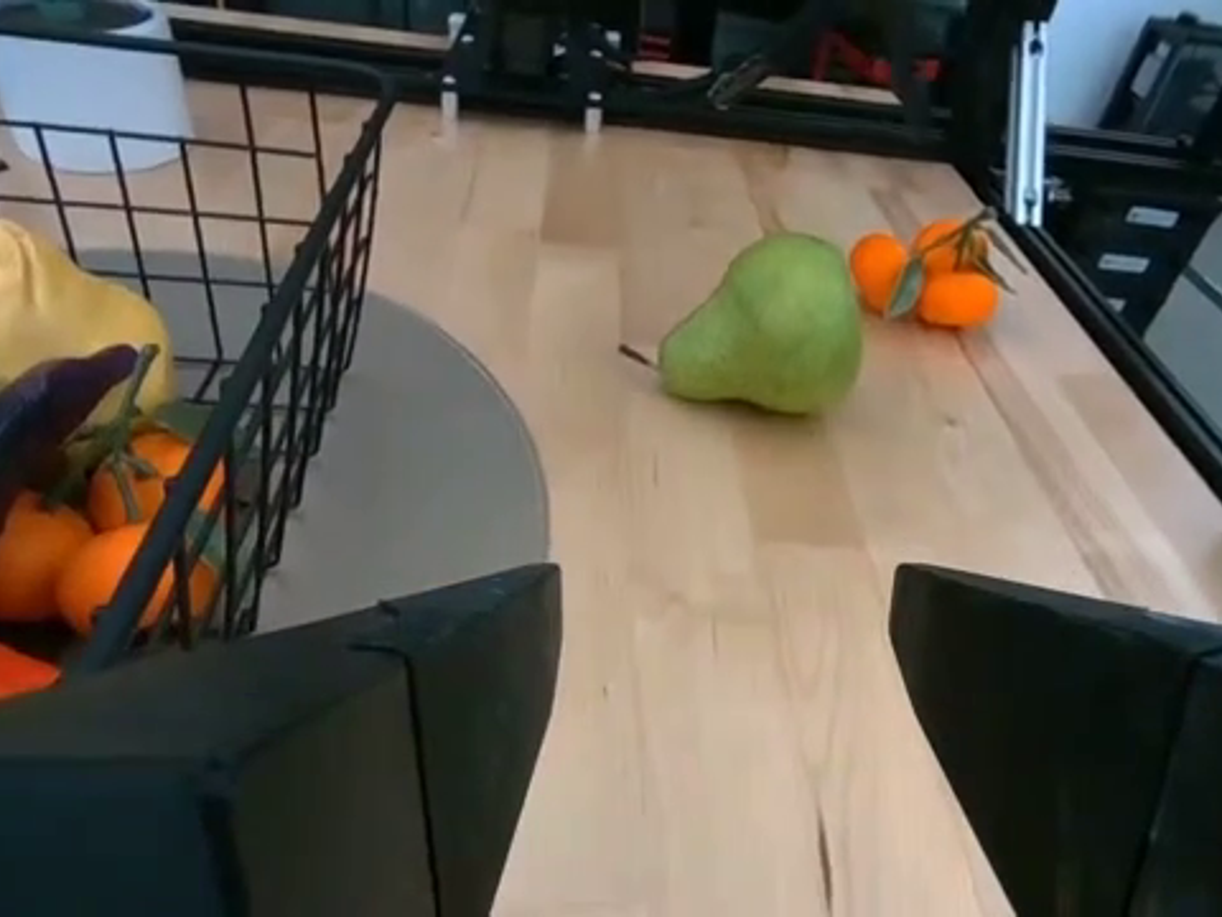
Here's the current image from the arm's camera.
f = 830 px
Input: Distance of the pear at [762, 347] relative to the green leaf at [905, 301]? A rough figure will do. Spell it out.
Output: Fourteen centimetres
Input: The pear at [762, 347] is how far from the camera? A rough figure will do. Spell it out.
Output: Thirty-six centimetres
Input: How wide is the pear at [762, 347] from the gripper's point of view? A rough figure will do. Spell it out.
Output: Seven centimetres
